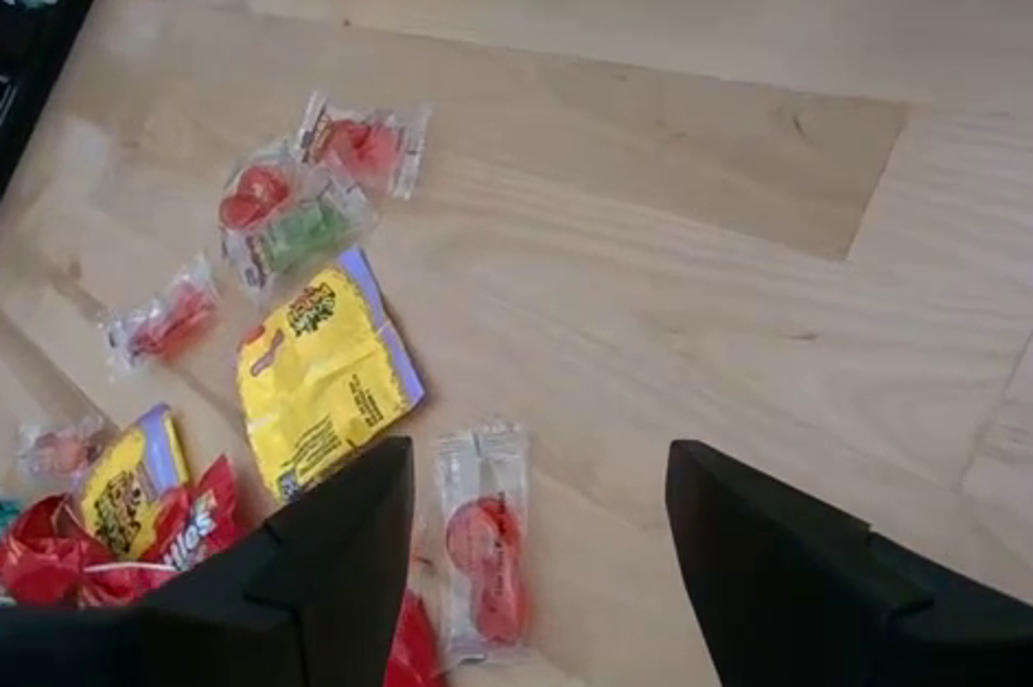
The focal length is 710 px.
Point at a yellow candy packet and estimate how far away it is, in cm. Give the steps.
Pixel: (327, 375)
Edges: (247, 432), (389, 322)
Span in pixels = sqrt((389 - 247)**2 + (432 - 322)**2) = 180 px
True span ~ 7.6 cm
Distance from the camera = focal length * true span / span in pixels = 710 * 7.6 / 180 = 30.0 cm
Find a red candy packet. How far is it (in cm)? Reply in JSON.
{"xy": [403, 681], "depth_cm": 22.6}
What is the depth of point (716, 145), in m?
0.225
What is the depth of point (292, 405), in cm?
28.1
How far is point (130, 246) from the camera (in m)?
0.408
